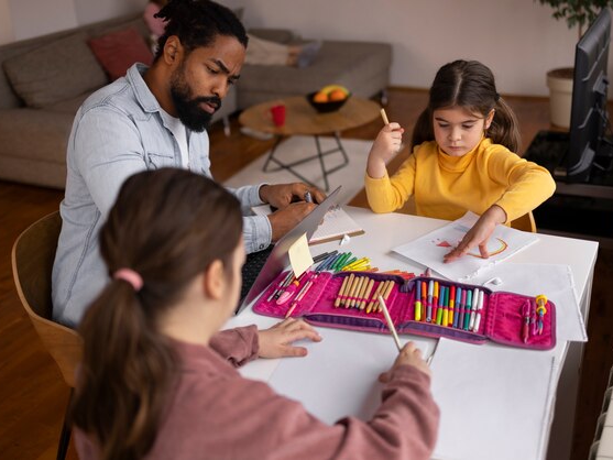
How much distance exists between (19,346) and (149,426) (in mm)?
2014

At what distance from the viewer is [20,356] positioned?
260 cm

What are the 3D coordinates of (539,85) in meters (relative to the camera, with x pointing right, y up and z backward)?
(1.72, 1.07, -5.31)

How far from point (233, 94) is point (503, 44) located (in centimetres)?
202

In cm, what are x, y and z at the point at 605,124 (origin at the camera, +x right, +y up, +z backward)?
(133, 47, -321)

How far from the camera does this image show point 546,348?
129 cm

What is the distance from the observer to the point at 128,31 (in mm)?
4713

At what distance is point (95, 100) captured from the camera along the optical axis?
5.45 ft

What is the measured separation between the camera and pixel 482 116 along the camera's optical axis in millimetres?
1942

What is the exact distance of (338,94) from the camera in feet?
12.4

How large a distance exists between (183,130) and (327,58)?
3524mm

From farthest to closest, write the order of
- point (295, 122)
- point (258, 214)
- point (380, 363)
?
point (295, 122) > point (258, 214) > point (380, 363)

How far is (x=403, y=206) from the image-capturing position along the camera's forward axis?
2.19m

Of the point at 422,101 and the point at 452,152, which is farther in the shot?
the point at 422,101

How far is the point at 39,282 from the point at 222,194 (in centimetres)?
95

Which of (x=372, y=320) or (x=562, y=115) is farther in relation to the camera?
(x=562, y=115)

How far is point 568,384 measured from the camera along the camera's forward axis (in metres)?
1.58

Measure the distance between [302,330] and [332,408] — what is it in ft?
0.71

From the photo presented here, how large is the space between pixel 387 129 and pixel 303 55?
346cm

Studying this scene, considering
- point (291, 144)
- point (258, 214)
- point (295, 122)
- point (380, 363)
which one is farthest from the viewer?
point (291, 144)

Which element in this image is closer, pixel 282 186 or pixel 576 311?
pixel 576 311

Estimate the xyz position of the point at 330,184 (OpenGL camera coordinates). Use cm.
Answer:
(14, 26, -406)

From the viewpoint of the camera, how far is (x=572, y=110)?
2.55m
